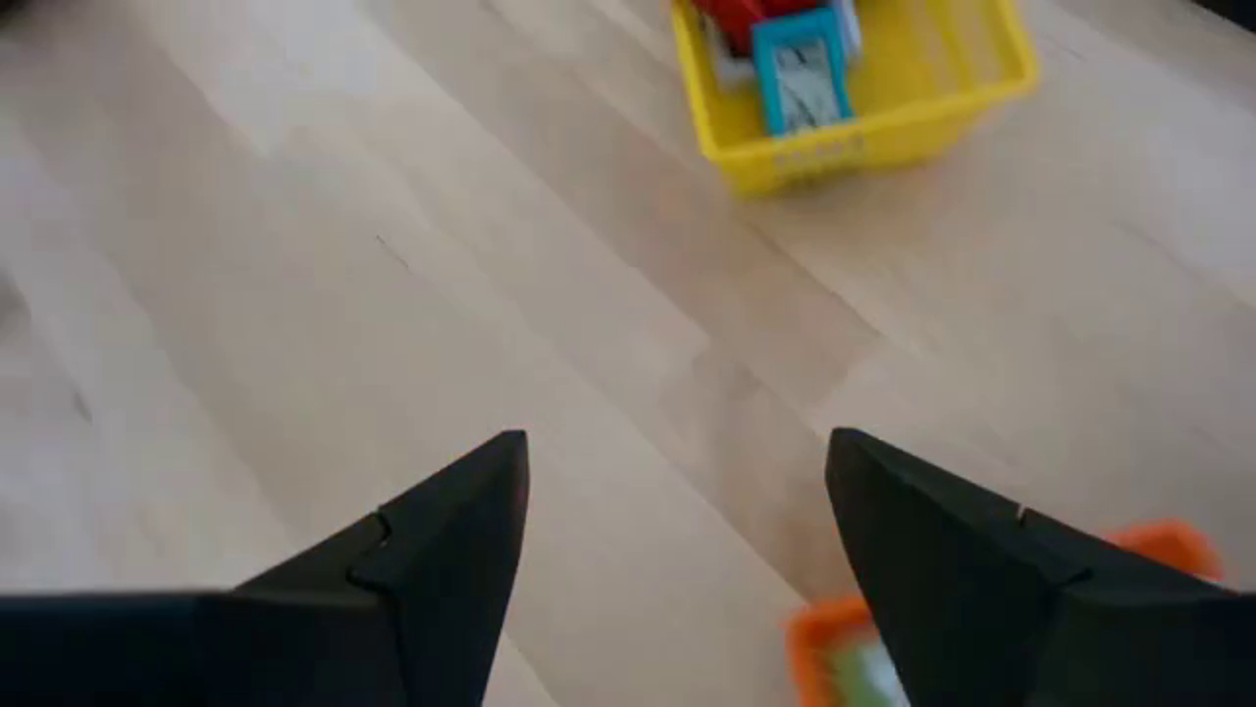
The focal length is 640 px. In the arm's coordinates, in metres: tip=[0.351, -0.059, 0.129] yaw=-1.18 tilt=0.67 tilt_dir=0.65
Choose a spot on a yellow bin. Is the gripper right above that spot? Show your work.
Yellow bin: at (948, 61)
Where the gripper would land: (728, 500)
Error right in the image ≈ 0.095 m
Error up in the image ≈ 0.167 m
Image right, in the arm's axes = (cos(yaw), sin(yaw)) = (cos(-1.18), sin(-1.18)) = (0.381, -0.925)
Image up, in the arm's axes = (-sin(yaw), cos(yaw)) = (0.925, 0.381)
Move = error right * image right + error up * image up = 0.095 * (0.381, -0.925) + 0.167 * (0.925, 0.381) = (0.191, -0.024) m
Goal = tip + move = (0.351, -0.059) + (0.191, -0.024) = (0.542, -0.083) m
Length of the move = sqrt(0.191^2 + (-0.024)^2) = 0.193 m
Lined up (within 0.02 m)? 0.193 >= 0.02, so no
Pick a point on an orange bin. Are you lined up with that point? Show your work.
Orange bin: at (835, 621)
Where the gripper would land: (728, 500)
Error right in the image ≈ 0.030 m
Error up in the image ≈ -0.036 m
Image right, in the arm's axes = (cos(yaw), sin(yaw)) = (cos(-1.18), sin(-1.18)) = (0.381, -0.925)
Image up, in the arm's axes = (-sin(yaw), cos(yaw)) = (0.925, 0.381)
Move = error right * image right + error up * image up = 0.030 * (0.381, -0.925) + (-0.036) * (0.925, 0.381) = (-0.022, -0.041) m
Goal = tip + move = (0.351, -0.059) + (-0.022, -0.041) = (0.329, -0.100) m
Length of the move = sqrt((-0.022)^2 + (-0.041)^2) = 0.047 m
Lined up (within 0.02 m)? 0.047 >= 0.02, so no
